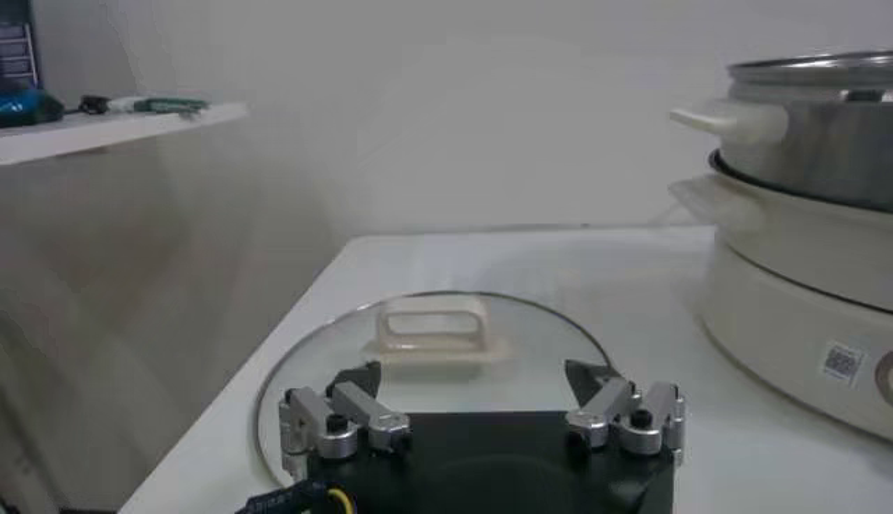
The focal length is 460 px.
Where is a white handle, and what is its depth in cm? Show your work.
Location: (748, 123)
Edges: (670, 114), (786, 128)
Size in pixels = sqrt((786 - 670)**2 + (128 - 114)**2) = 117 px
True size ~ 7.9 cm
Depth = focal length * true size / size in pixels = 460 * 7.9 / 117 = 31.1 cm
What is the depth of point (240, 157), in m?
0.682
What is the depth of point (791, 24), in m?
0.549
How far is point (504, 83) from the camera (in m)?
0.609
